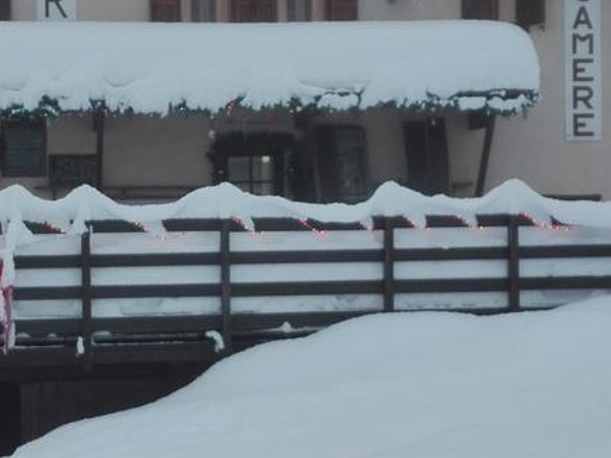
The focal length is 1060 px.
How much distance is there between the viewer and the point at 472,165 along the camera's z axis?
742 inches

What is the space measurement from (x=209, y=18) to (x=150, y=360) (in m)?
8.38

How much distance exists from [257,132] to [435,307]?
6715 millimetres

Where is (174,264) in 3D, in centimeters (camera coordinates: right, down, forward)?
(-145, 39, 1168)

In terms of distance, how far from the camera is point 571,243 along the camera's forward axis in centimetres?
1254

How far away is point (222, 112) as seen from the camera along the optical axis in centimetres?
1696

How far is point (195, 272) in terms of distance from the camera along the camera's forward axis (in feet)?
38.6

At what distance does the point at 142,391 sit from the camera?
44.7 feet

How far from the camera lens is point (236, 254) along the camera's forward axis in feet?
38.7

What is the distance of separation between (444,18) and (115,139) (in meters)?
6.18

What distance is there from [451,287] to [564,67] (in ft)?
27.9

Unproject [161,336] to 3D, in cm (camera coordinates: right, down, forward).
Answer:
(-161, 121, 1183)

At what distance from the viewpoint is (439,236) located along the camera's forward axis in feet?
40.4

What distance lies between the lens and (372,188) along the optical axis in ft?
60.6

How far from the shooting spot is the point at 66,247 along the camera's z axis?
11441 millimetres

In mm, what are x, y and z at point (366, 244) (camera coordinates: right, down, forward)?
(681, 174, 12199)
